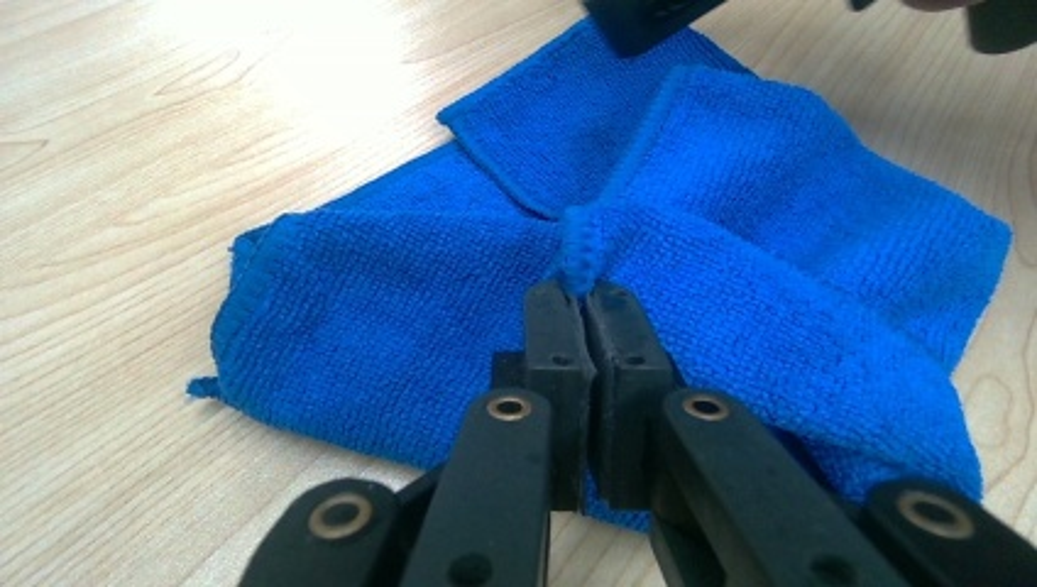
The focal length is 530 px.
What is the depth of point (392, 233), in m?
0.117
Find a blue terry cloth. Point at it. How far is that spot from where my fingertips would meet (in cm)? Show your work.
Where the fingertips would meet: pixel (567, 323), depth ~ 11.2 cm
Blue terry cloth: pixel (661, 174), depth ~ 15.4 cm
Ahead = object depth - fingertip depth = 15.4 - 11.2 = 4.2 cm
Right of the fingertips ~ 3.1 cm
Down from the fingertips ~ -4.1 cm
Distance = sqrt(ahead**2 + right**2 + down**2) = sqrt(4.2**2 + 3.1**2 + (-4.1)**2) = 6.6 cm
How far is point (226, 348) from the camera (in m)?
0.111
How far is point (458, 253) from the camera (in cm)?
11.8
